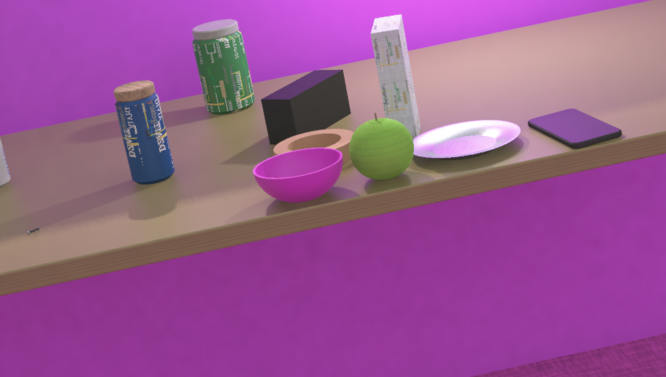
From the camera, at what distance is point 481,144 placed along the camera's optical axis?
2086 millimetres

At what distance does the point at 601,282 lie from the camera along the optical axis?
288.3 cm

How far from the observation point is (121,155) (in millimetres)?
2382

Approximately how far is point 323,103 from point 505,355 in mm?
809

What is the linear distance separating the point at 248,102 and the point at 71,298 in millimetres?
535

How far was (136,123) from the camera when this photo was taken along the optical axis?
217.3 cm

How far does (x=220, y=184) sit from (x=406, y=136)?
0.955 feet

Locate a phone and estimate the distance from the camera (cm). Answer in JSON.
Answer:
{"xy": [574, 128], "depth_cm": 206.6}

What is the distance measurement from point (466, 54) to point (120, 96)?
0.666 m

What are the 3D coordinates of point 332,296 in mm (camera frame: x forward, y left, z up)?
(2826, 1, -194)

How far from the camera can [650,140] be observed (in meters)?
2.013

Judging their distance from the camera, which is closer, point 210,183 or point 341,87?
point 210,183

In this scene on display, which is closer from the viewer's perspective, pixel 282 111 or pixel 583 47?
pixel 282 111

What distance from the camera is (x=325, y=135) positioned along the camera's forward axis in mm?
2203

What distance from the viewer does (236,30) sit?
2479 mm

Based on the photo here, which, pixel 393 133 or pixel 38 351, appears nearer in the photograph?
pixel 393 133

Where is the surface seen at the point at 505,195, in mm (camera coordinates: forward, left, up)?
(2811, -309, -12)

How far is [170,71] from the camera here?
8.766 feet
